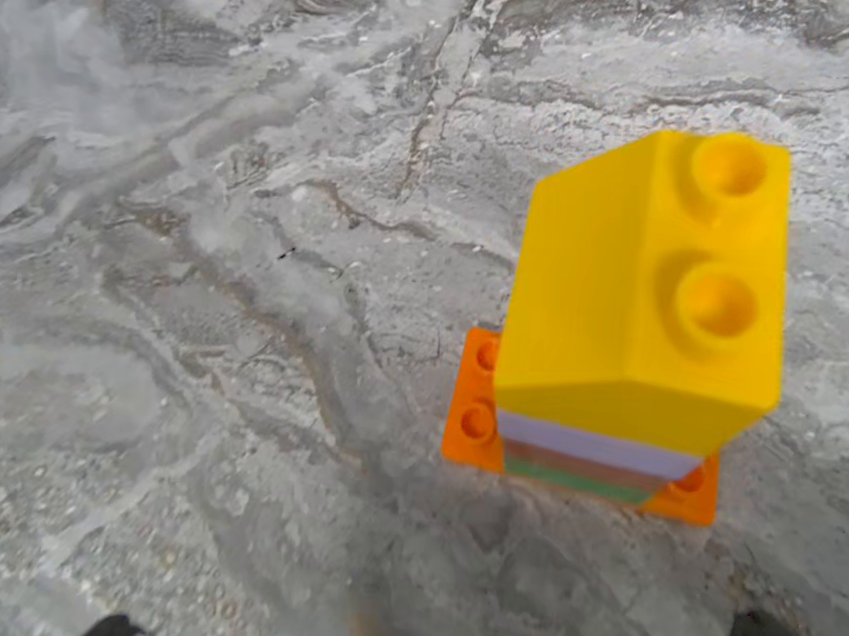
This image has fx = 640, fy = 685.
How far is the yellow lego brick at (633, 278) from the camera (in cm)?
9.3
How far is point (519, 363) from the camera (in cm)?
9.9
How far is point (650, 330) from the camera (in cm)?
8.4
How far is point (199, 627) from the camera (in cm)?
15.7
